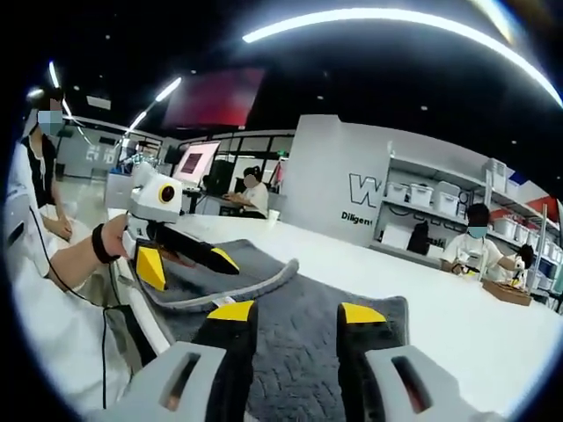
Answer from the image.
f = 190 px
the point at (437, 153) to the point at (299, 260) depth separation (m): 1.58
the point at (171, 139) depth value (m): 4.45
closest between the point at (310, 276) and the point at (283, 77): point at (310, 276)
